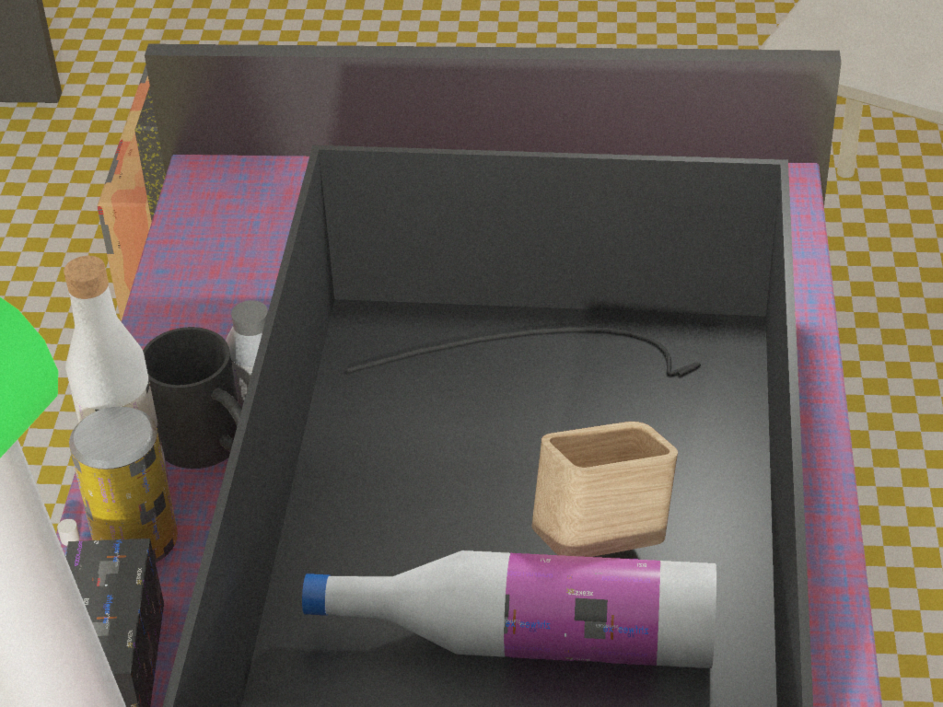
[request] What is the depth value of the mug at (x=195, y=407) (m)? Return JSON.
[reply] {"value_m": 1.51}
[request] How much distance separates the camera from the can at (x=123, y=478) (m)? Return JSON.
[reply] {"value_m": 1.41}
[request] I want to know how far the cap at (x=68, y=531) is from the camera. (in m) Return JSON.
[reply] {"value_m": 1.49}
